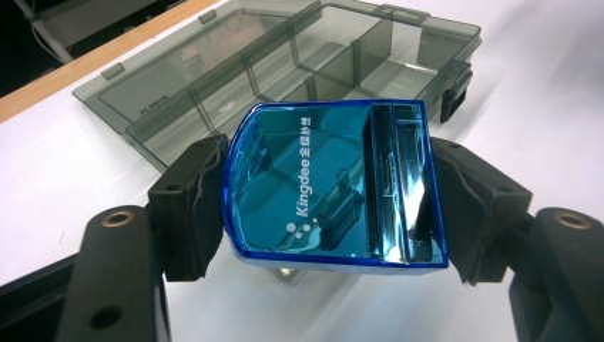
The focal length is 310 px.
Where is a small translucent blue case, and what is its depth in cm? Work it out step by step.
Pixel: (332, 203)
Edge pixels: (222, 186), (436, 186)
Apparent size = 436 - 222 = 214 px
True size ≈ 6.1 cm
Distance from the camera = focal length · true size / apparent size = 310 · 6.1 / 214 = 8.8 cm
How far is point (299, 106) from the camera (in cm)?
9.7
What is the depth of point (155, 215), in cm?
7.4
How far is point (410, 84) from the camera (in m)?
0.234
